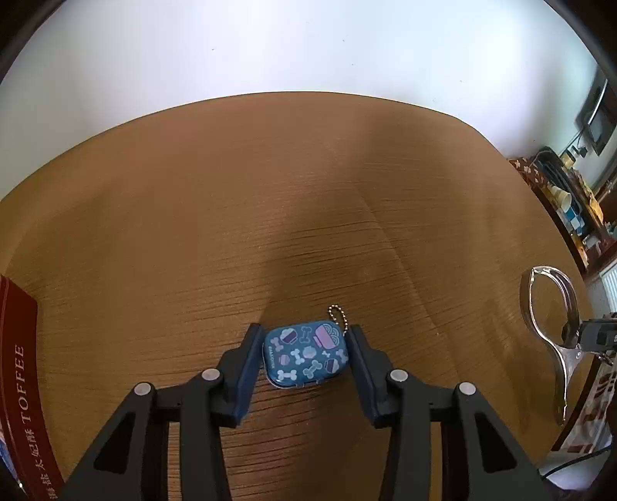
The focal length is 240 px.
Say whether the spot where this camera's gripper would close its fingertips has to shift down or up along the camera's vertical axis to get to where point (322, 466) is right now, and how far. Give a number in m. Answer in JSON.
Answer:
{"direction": "down", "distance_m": 0.080}

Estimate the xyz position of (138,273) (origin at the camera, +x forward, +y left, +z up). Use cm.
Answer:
(14.3, 12.0, -0.7)

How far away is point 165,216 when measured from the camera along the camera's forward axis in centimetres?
17.0

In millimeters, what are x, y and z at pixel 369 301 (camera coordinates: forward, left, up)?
(153, -44, -26)

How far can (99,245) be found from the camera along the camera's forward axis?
0.149m

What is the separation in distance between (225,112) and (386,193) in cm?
24.4

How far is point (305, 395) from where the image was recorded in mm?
118

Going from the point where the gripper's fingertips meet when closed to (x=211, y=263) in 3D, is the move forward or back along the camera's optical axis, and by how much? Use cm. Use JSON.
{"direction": "forward", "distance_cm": 2.3}

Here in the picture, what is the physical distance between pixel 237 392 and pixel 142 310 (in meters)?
0.107

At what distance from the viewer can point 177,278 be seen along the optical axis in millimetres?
145

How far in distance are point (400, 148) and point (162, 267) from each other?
0.983ft

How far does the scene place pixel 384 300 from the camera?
0.506 feet

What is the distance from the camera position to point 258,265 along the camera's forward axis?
15.7cm

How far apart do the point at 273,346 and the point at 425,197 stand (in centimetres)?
21.5

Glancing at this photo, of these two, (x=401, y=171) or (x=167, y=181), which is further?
(x=401, y=171)

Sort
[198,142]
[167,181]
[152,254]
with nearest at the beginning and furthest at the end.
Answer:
1. [152,254]
2. [167,181]
3. [198,142]

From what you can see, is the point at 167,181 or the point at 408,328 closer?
the point at 408,328

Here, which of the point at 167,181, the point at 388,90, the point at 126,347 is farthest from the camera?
the point at 388,90

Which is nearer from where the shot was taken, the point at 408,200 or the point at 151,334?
the point at 151,334

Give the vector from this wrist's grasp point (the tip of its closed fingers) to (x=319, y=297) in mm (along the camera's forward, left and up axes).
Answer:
(20, -11, 13)

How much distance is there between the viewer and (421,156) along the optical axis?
266mm

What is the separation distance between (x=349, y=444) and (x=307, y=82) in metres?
0.455

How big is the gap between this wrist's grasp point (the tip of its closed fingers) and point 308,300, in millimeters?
22

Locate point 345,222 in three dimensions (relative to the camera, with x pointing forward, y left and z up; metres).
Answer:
(0.185, -0.033, 0.032)

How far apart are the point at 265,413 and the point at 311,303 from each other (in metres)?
0.073

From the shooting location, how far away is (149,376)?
11.0 cm

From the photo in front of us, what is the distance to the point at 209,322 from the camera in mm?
134
